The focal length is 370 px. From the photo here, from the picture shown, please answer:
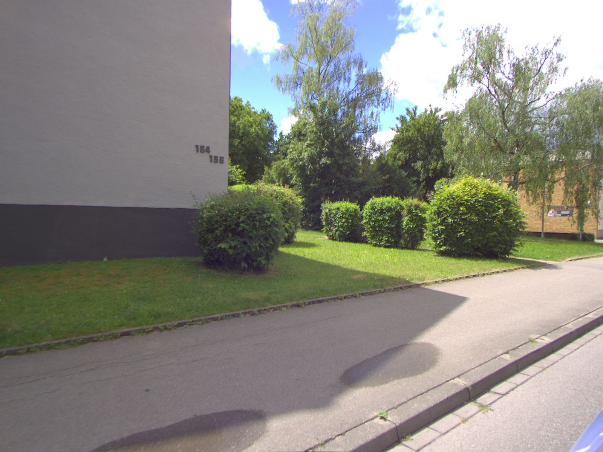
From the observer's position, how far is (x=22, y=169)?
23.4ft

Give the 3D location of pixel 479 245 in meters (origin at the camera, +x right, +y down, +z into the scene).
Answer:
(6.00, 0.64, 12.41)

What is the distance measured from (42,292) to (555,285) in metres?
9.54

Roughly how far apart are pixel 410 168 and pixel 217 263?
28683mm

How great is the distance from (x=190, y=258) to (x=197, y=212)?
103 centimetres

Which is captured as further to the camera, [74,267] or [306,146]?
[306,146]

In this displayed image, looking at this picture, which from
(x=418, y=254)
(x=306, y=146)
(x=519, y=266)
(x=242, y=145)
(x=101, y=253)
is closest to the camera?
(x=101, y=253)

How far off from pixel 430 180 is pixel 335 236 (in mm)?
18522

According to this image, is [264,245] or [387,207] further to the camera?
[387,207]

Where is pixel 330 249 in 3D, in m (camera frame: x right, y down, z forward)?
(0.99, 0.75, 12.49)

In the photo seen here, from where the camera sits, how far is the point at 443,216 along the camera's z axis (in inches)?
482

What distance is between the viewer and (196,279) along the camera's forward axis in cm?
655

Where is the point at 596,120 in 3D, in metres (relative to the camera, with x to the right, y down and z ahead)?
(17.01, -5.84, 20.83)

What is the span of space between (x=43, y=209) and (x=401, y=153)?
3026cm

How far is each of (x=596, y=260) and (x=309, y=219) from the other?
60.0ft

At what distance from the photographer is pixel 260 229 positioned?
7448 mm

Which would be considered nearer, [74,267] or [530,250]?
[74,267]

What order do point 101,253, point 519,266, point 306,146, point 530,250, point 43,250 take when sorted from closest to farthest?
1. point 43,250
2. point 101,253
3. point 519,266
4. point 530,250
5. point 306,146

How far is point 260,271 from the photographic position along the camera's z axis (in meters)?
7.79

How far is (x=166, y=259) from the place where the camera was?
7931 millimetres

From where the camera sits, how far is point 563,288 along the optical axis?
7.69 m

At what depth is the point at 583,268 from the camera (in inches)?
422

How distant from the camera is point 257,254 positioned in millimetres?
7492
